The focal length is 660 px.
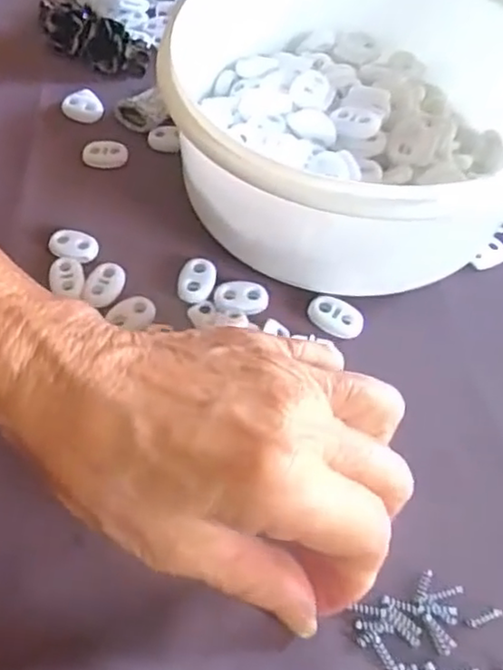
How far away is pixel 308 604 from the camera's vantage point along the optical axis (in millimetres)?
211

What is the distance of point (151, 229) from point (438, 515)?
6.54 inches

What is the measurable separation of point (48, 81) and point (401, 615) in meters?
0.306

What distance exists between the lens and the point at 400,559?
0.233m

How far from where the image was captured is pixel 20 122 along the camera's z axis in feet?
1.095

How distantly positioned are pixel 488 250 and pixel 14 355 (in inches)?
8.45

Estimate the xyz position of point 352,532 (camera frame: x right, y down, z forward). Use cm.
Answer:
(2.5, 5.2, 18.7)

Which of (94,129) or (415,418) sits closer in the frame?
(415,418)

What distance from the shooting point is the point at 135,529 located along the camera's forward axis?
0.184m

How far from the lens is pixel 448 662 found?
221 mm

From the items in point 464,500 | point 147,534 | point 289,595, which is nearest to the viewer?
point 147,534

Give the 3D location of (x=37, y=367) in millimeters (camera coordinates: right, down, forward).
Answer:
(-62, 9, 182)

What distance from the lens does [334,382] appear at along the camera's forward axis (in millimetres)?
211

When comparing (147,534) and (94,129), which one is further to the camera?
(94,129)

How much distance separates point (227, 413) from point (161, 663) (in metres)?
0.085

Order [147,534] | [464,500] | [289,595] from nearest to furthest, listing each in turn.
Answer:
[147,534]
[289,595]
[464,500]

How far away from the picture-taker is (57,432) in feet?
0.585

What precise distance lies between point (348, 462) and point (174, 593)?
74 millimetres

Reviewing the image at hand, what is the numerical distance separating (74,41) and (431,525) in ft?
1.000

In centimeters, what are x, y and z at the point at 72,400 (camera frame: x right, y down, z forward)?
(-5.0, 1.8, 17.8)

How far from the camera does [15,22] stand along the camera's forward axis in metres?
0.375

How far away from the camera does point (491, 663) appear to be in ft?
0.729
